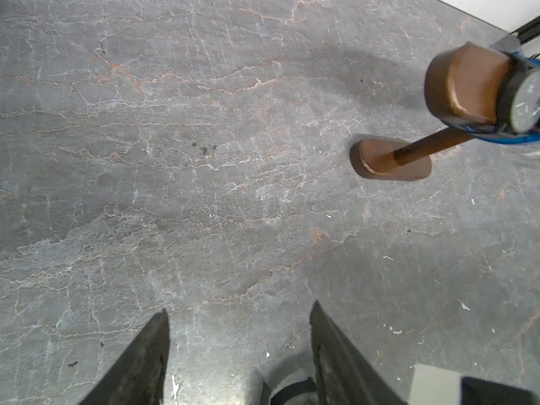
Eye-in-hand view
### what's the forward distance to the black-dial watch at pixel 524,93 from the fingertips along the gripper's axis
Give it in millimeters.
117 mm

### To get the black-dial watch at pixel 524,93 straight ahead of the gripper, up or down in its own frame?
up

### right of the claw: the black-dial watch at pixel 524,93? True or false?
true

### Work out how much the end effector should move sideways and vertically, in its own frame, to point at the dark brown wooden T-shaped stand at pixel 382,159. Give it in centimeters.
17.7 cm right; 3.5 cm down

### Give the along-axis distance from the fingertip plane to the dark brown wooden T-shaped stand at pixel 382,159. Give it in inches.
9.0 in

